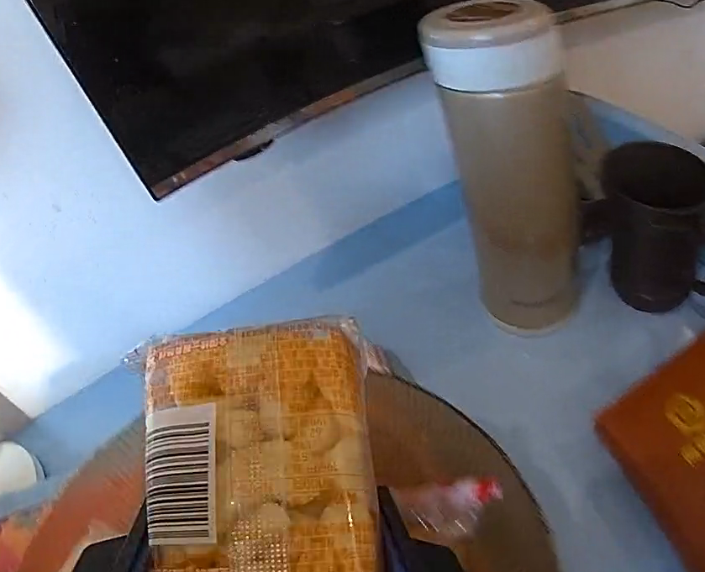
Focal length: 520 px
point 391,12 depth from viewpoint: 28.5 centimetres
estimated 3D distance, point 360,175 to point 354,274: 9.1 centimetres
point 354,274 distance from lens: 44.6 centimetres
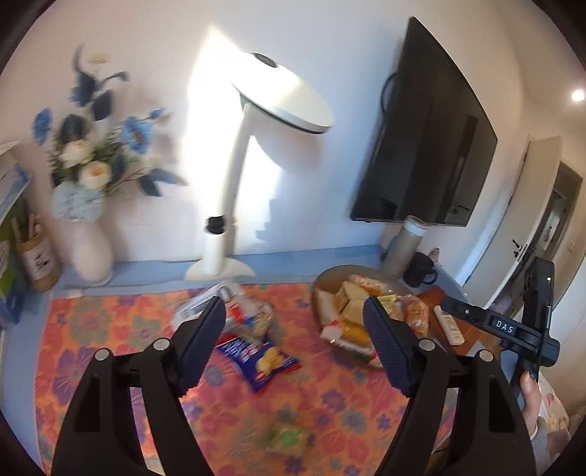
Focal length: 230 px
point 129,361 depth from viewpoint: 5.9 centimetres
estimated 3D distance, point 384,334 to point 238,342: 28.9 centimetres
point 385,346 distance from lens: 8.1 centimetres
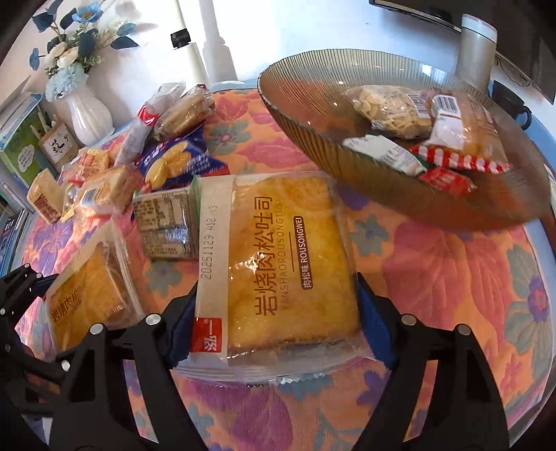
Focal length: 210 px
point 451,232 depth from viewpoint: 12.4 centimetres
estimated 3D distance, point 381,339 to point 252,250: 7.2 centimetres
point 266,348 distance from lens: 8.0 centimetres
